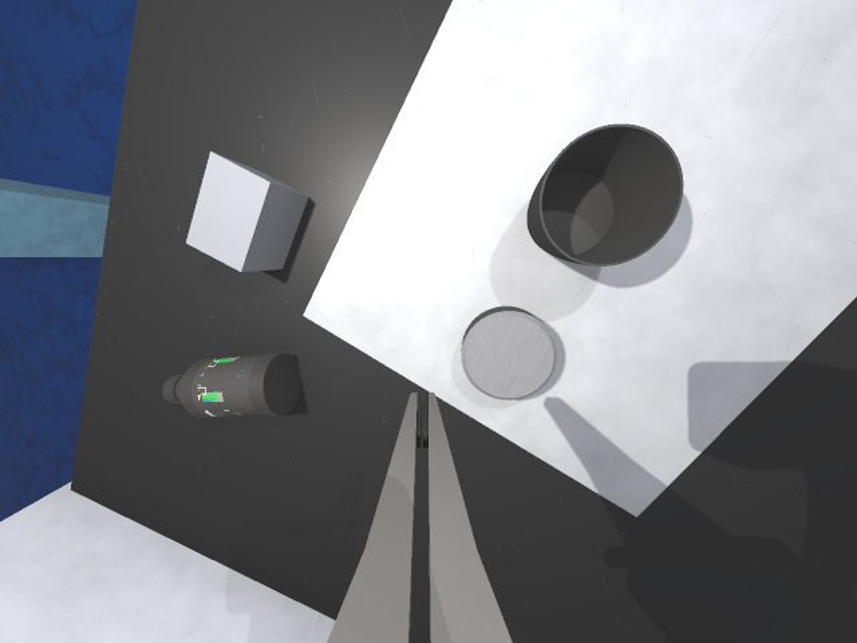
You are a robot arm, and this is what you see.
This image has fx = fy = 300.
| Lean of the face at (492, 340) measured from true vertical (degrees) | 90 |
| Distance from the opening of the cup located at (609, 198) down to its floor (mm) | 76 |
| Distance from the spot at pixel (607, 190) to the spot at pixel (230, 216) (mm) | 317 |
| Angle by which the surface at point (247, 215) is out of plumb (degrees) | 90 |
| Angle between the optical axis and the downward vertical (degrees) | 14 |
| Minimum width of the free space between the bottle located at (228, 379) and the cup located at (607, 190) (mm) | 266 |
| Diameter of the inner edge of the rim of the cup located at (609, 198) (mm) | 81 |
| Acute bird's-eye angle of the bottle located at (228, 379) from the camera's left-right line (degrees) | 6 |
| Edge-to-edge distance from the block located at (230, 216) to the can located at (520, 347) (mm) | 199 |
